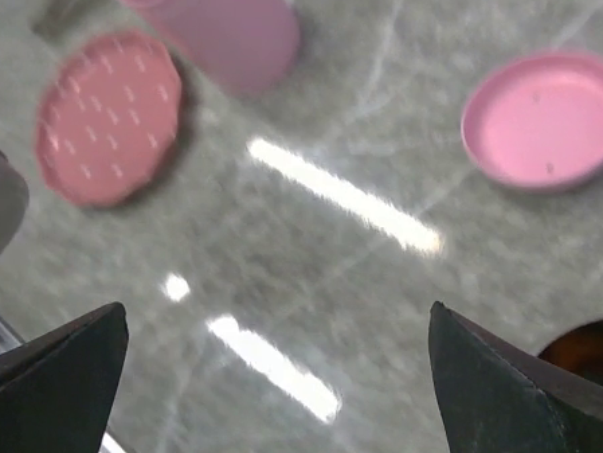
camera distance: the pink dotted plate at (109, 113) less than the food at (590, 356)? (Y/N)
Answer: N
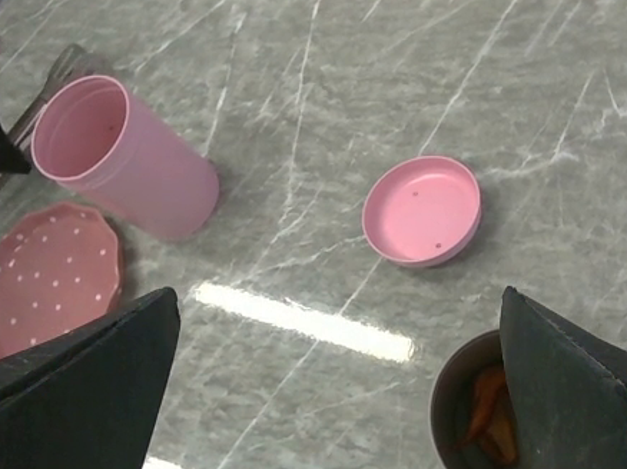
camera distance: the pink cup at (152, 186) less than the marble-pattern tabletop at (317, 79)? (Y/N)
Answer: Y
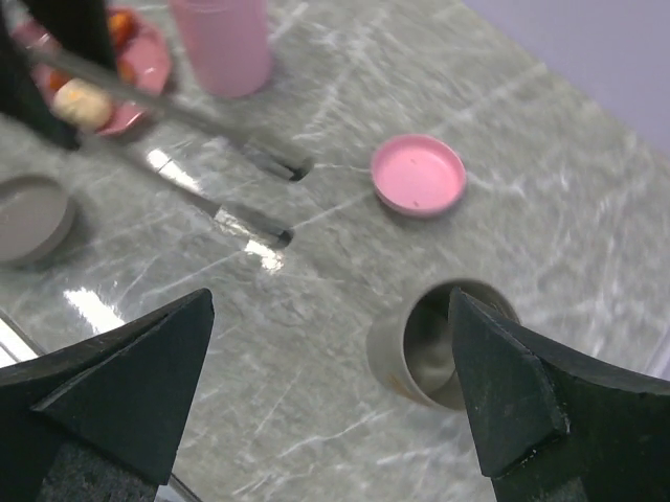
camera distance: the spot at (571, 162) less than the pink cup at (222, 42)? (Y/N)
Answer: N
